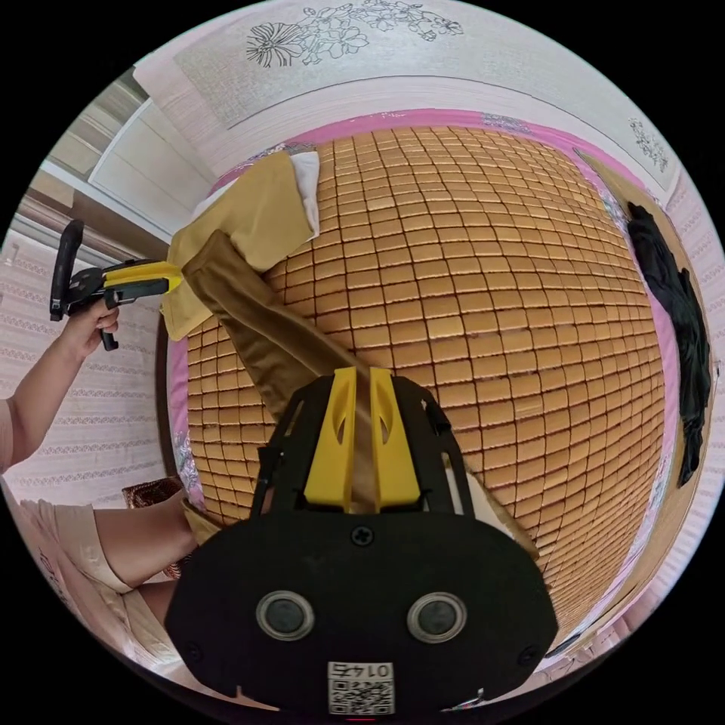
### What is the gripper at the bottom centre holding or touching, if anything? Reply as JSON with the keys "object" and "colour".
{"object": "piece of clothing or fabric", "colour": "brown"}

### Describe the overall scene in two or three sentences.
A fisheye view looks over a bed covered with a tan mat of small rectangular tiles, with a floral-patterned headboard at the far end. Brown and tan clothing lies on the left part of the bed, and a black garment lies along the right edge. A person at the left holds a black and yellow gripper, while another black and yellow gripper fills the foreground.

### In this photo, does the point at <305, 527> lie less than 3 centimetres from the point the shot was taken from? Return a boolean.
false

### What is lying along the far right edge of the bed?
It is a crumpled black piece of clothing.

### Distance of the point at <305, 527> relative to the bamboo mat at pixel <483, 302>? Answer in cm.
Just about 26.7 centimetres.

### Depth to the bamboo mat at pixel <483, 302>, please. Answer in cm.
That's 22.0 centimetres.

